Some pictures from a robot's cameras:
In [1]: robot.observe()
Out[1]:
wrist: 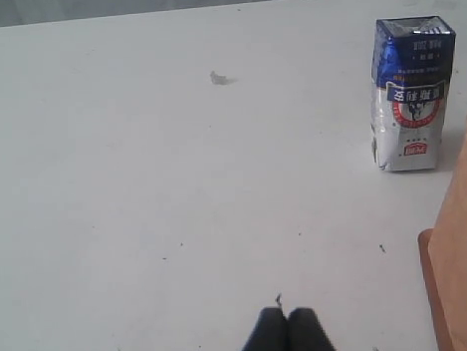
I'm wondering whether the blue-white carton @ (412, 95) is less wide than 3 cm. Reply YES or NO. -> NO
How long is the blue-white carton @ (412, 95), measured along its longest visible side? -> 10.4 cm, roughly.
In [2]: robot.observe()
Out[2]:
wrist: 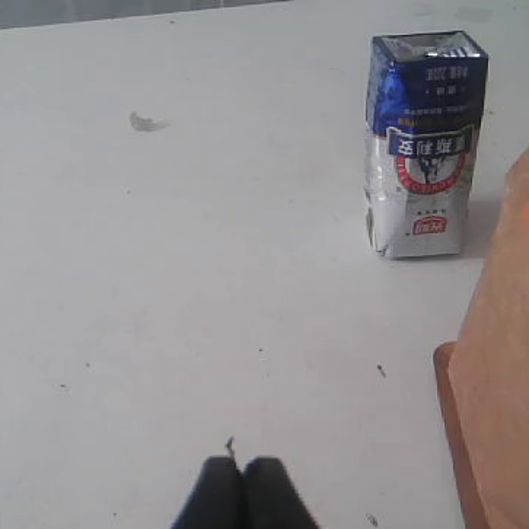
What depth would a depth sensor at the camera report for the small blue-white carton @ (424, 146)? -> Approximately 33.1 cm.
